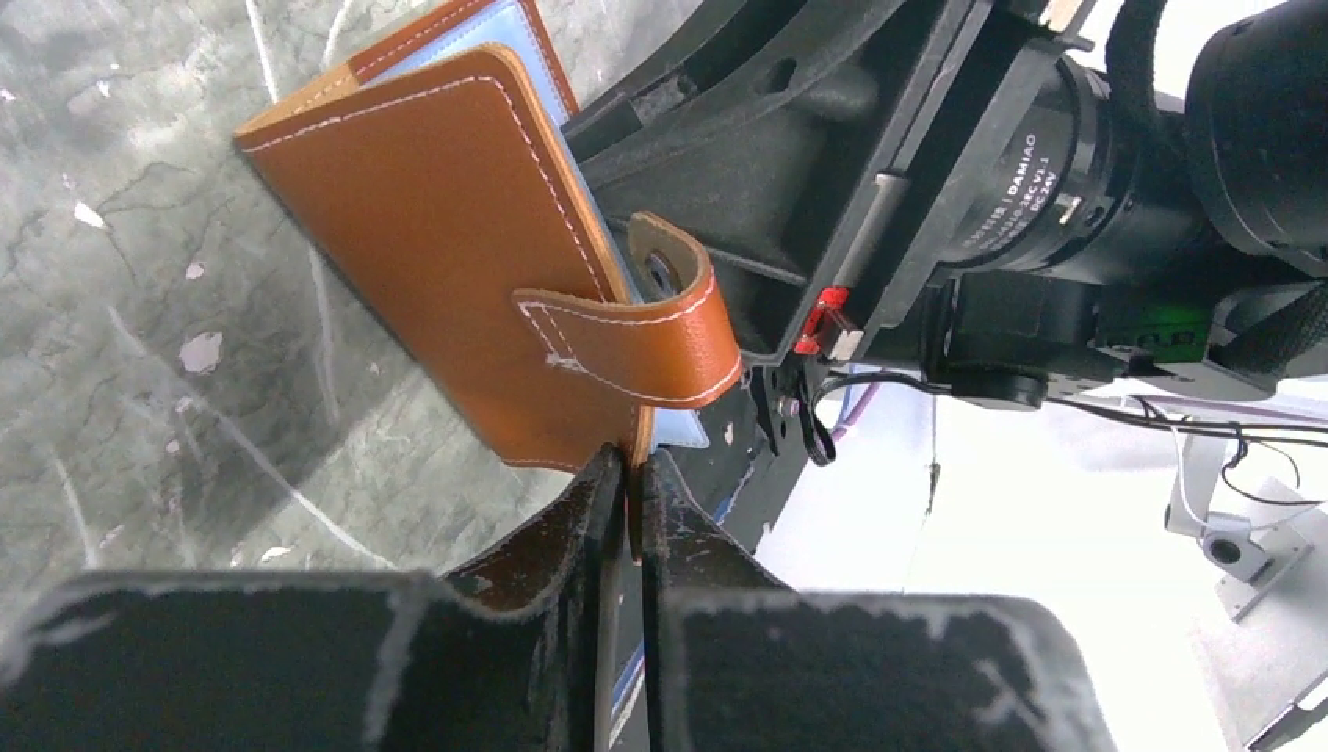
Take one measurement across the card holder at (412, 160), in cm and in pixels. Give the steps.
Actual span ≈ 10.5 cm
Edges: (368, 50), (648, 450)
Apparent span = √((648 − 368)² + (450 − 50)²) = 488 px
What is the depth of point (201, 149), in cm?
12.4
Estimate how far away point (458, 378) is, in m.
0.16
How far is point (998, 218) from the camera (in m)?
0.16
